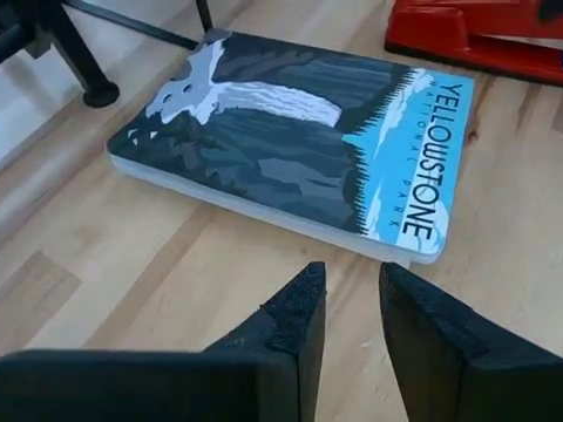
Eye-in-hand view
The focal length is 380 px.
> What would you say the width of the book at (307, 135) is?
21.2 cm
